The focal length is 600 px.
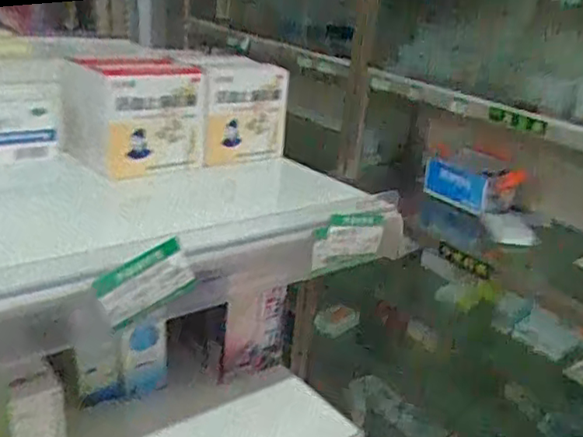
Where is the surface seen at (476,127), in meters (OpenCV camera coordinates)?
(0.498, -0.243, 1.618)

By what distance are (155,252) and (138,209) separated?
198 mm

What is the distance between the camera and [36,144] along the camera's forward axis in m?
0.541

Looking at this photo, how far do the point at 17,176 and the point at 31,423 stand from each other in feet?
0.701

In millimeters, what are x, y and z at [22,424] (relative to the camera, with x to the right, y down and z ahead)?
(-214, 165, 481)

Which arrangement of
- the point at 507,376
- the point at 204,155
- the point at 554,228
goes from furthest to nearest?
1. the point at 554,228
2. the point at 507,376
3. the point at 204,155

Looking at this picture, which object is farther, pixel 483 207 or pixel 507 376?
pixel 483 207

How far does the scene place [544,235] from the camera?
158.9cm

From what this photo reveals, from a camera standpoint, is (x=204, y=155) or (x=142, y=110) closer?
(x=142, y=110)

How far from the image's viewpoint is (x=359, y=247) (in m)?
0.501

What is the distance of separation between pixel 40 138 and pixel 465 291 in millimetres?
1219

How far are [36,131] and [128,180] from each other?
9.2 centimetres

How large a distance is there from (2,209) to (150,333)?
0.615 ft

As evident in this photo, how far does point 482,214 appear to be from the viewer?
171.4cm

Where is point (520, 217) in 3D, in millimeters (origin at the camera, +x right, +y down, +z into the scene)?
(677, -3, 1783)

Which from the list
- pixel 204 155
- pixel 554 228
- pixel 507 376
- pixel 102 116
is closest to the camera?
pixel 102 116

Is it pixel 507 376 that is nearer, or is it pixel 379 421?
pixel 507 376

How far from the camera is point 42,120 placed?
538 mm

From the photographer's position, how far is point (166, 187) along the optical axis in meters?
0.566

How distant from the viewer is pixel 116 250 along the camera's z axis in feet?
1.894

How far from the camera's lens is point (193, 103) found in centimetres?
55.1

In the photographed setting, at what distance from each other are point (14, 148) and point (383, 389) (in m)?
1.410

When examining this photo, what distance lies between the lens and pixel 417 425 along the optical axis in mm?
1642
